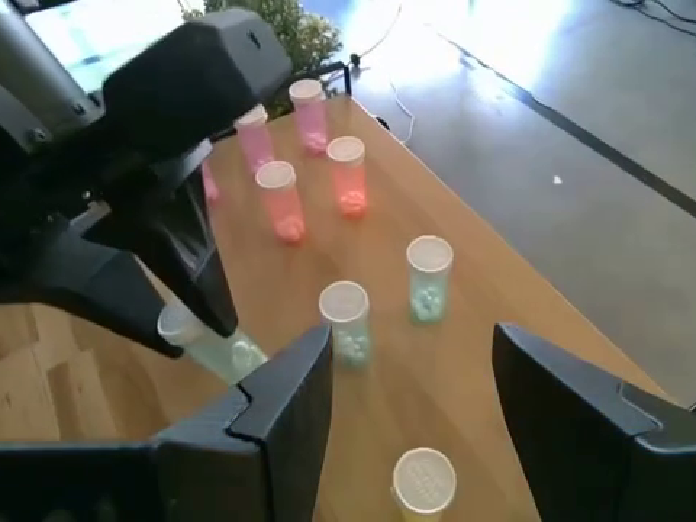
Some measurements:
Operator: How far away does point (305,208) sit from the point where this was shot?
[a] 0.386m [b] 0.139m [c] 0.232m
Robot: [a]
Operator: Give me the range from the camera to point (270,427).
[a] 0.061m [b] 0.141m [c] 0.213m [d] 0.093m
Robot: [a]
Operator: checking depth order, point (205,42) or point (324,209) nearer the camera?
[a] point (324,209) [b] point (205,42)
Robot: [b]
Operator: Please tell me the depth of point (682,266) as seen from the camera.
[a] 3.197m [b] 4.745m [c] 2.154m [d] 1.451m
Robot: [d]
